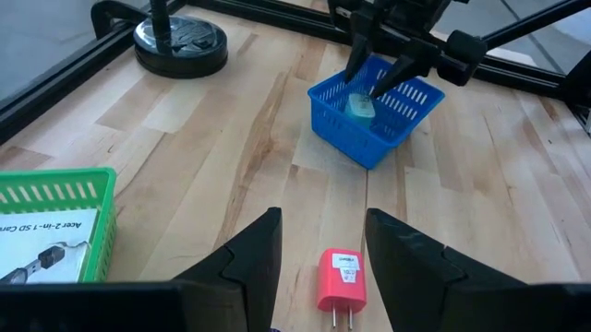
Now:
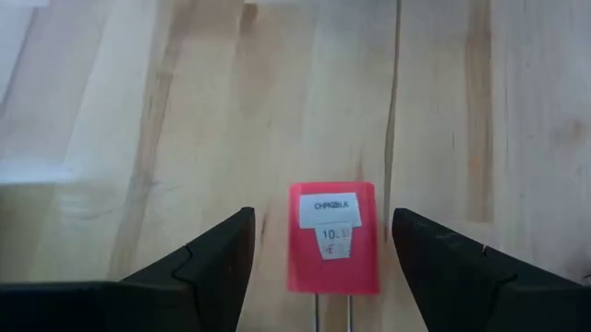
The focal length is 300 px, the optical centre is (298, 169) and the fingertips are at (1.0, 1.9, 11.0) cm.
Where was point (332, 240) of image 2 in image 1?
[347, 274]
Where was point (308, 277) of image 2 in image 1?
[337, 289]
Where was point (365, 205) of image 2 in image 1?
[360, 261]
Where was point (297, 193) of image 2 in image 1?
[331, 252]
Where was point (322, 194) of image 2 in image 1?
[342, 254]
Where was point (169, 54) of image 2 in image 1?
[246, 178]
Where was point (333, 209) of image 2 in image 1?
[347, 261]
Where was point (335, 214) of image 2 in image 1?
[348, 263]
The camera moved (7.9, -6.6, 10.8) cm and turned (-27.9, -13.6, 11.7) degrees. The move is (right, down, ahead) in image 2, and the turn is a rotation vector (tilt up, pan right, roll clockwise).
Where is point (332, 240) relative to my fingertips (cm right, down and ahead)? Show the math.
Match in image 1: (347, 274)
Lens distortion: small
Corrected for the turn = (347, 274) rotated by (27.9, 13.6, -11.7) degrees = (428, 106)
Shift in y = 106 - 240 = -134 px
Pixels from centre = 106 - 169 = -63 px
Depth = (focal length * move down - pixels from centre * move ahead) / shift = (300 * (-6.6) - (-63) * 10.8) / (-134) = (-1980 - (-680.4)) / (-134) = -1299.6 / (-134) = 9.7 cm
Right of the camera = (x - centre x) * depth / focal length = (332 - 298) * 9.7 / 300 = 1.1 cm
Down from the camera = (y - centre y) * depth / focal length = (240 - 169) * 9.7 / 300 = 2.3 cm
From the fingertips = (right, down, depth) - fingertips = (1.1, 2.3, 9.7) - (1.0, 1.9, 11.0) = (0.1, 0.4, -1.3) cm
Would the fingertips close on that exact spot? yes
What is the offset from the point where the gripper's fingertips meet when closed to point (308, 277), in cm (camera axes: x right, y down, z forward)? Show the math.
Match in image 1: (337, 289)
Lens distortion: small
Corrected for the turn = (337, 289) rotated by (27.9, 13.6, -11.7) degrees = (418, 122)
Shift in y = 122 - 277 = -155 px
Pixels from centre = 122 - 169 = -47 px
Depth = (focal length * move down - pixels from centre * move ahead) / shift = (300 * (-6.6) - (-47) * 10.8) / (-155) = (-1980 - (-507.6)) / (-155) = -1472.4 / (-155) = 9.5 cm
Right of the camera = (x - centre x) * depth / focal length = (308 - 298) * 9.5 / 300 = 0.3 cm
Down from the camera = (y - centre y) * depth / focal length = (277 - 169) * 9.5 / 300 = 3.4 cm
From the fingertips = (right, down, depth) - fingertips = (0.3, 3.4, 9.5) - (1.0, 1.9, 11.0) = (-0.7, 1.5, -1.5) cm
Would the fingertips close on that exact spot? yes
